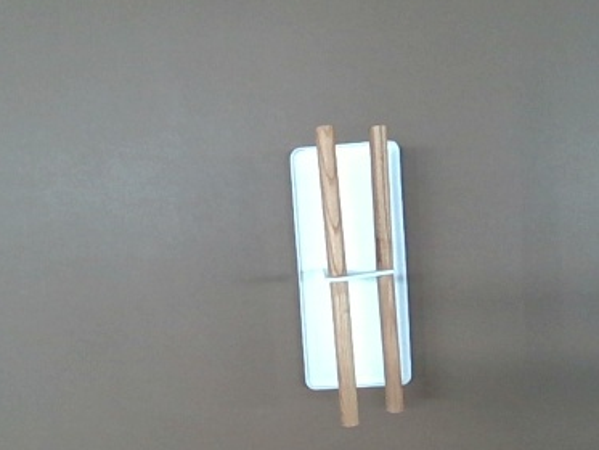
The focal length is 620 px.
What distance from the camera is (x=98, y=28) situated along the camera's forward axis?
2.093ft

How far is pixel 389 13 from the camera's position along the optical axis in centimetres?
62.6

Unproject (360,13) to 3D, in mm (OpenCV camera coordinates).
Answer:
(59, -203, 627)

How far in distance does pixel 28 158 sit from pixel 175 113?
16.0cm

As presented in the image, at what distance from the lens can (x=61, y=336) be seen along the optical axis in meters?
0.64

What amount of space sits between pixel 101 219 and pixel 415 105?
1.093 ft

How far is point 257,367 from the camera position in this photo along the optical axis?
2.059 feet

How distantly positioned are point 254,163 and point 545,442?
40.6 cm

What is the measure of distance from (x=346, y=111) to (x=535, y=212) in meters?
0.21

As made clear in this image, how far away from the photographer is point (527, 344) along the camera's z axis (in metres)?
0.61

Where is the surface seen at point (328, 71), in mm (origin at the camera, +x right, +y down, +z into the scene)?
(28, -148, 627)

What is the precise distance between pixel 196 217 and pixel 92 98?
6.27 inches

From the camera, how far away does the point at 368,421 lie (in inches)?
24.47

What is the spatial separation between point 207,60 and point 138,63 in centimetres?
7.0

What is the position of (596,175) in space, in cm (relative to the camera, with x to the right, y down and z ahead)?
(28.8, -4.6, 61.5)

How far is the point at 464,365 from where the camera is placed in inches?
24.33

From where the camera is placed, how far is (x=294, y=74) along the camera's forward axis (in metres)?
0.63

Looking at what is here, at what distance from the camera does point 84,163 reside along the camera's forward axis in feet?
2.09
